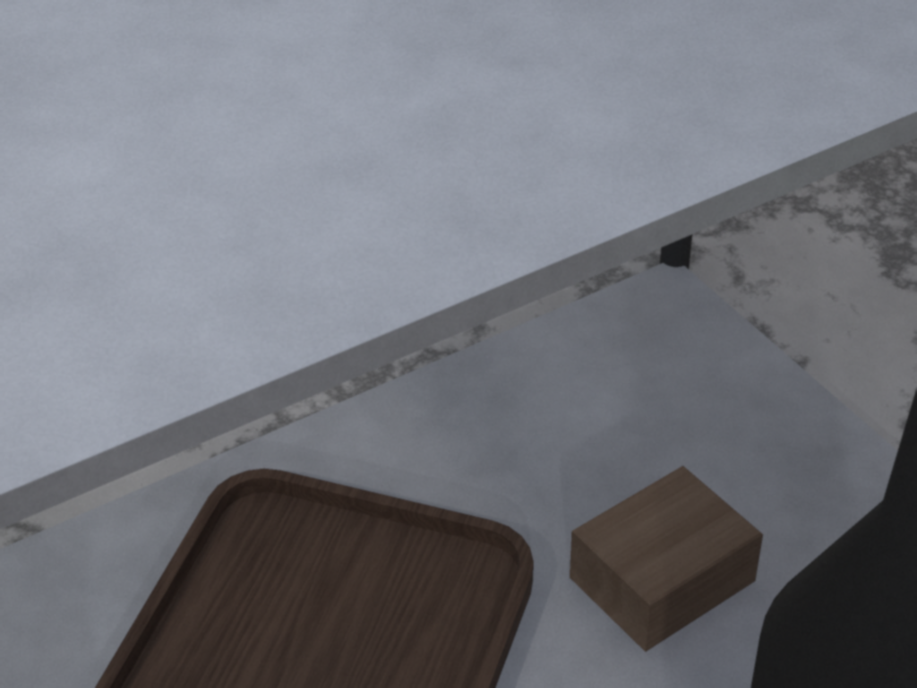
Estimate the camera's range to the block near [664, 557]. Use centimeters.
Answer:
About 63.2 cm.
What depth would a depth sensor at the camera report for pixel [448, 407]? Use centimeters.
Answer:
About 73.9 cm.
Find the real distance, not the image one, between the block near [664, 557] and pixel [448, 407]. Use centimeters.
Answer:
About 14.6 cm.
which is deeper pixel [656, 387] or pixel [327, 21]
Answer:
Pixel [656, 387].
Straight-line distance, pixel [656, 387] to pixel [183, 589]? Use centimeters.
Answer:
About 23.3 cm.
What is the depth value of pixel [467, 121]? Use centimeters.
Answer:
About 36.6 cm.
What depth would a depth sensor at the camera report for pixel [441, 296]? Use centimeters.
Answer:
About 32.1 cm.
